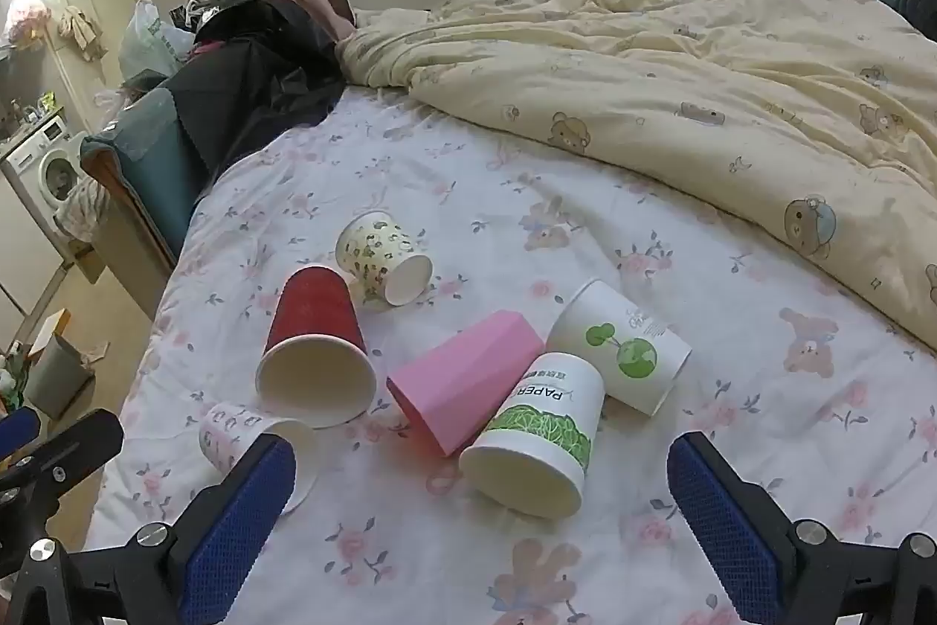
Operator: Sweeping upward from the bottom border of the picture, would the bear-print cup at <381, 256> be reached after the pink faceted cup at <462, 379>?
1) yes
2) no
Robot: 1
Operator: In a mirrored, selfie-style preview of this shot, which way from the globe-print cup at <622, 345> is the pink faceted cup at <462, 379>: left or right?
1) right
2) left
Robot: 1
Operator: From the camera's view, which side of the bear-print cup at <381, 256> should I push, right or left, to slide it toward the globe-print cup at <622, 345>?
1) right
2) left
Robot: 2
